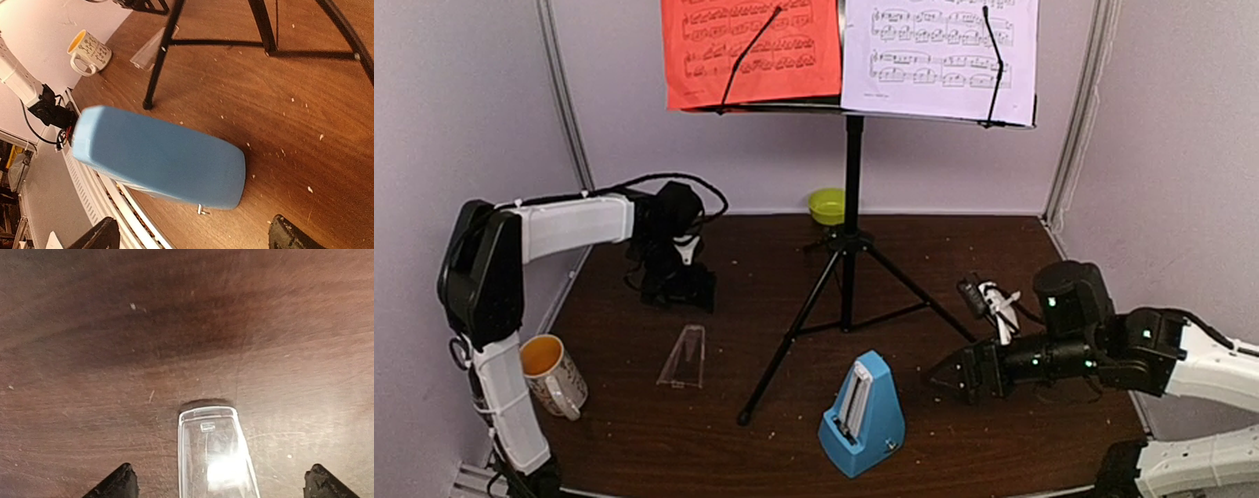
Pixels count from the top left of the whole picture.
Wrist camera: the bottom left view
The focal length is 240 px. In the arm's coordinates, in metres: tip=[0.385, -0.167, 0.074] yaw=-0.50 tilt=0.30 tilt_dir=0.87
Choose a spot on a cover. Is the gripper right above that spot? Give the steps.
Cover: at (216, 462)
Spot straight below the gripper: (215, 423)
Error right in the picture ≈ 0.001 m
Error up in the picture ≈ -0.033 m
Picture right, in the arm's axes = (cos(yaw), sin(yaw)) = (cos(-0.50), sin(-0.50)) = (0.878, -0.479)
Picture up, in the arm's axes = (-sin(yaw), cos(yaw)) = (0.479, 0.878)
Move = error right * picture right + error up * picture up = 0.001 * (0.878, -0.479) + (-0.033) * (0.479, 0.878) = (-0.015, -0.029) m
Target = tip + move = (0.385, -0.167) + (-0.015, -0.029) = (0.370, -0.196) m
Distance to move = sqrt((-0.015)^2 + (-0.029)^2) = 0.033 m
Lined up (within 0.02 m)? 0.033 >= 0.02, so no
